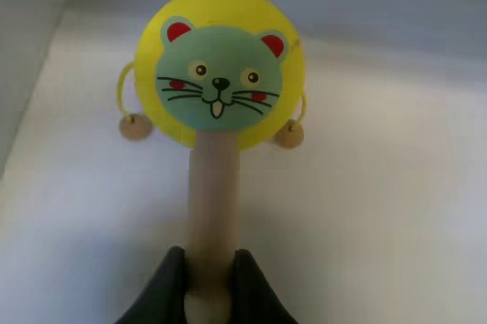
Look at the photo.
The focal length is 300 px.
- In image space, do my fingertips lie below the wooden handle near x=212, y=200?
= yes
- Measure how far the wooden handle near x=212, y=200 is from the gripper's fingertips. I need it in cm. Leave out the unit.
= 2.0
